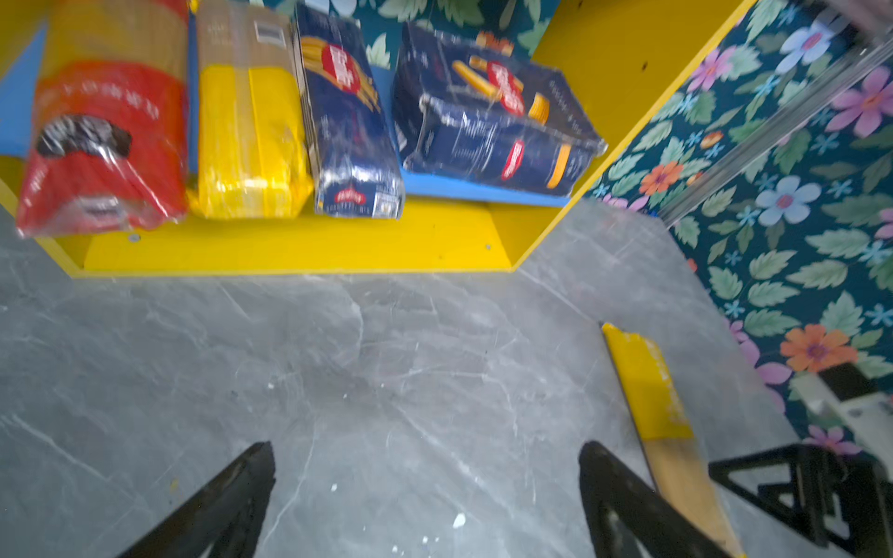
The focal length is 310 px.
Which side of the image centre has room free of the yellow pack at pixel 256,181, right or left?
right
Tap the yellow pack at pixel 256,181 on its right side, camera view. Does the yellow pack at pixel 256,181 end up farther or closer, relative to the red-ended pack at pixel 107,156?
closer
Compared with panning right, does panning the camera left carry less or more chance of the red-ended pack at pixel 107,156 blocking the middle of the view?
more
